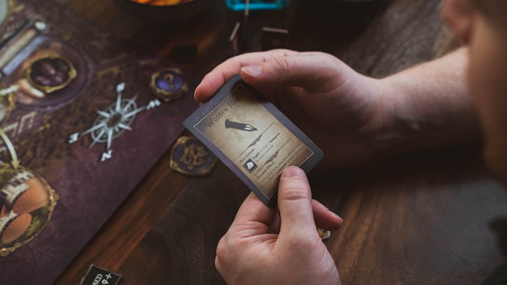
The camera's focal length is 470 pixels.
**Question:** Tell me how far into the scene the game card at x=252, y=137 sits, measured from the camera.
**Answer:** That's 28.0 centimeters.

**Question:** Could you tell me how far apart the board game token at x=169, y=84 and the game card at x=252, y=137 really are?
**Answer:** 9.5 centimeters or so.

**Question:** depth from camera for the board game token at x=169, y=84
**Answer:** Close to 34.2 centimeters.

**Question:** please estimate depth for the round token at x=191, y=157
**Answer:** Close to 32.5 centimeters.

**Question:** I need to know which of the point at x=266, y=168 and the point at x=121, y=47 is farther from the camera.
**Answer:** The point at x=121, y=47, it's more distant.

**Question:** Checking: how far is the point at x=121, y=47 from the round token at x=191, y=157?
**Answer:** approx 10.4 centimeters

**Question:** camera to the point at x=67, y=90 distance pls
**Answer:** Its depth is about 33.7 centimeters.

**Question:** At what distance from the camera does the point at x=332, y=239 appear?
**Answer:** Depth: 31.0 centimeters.

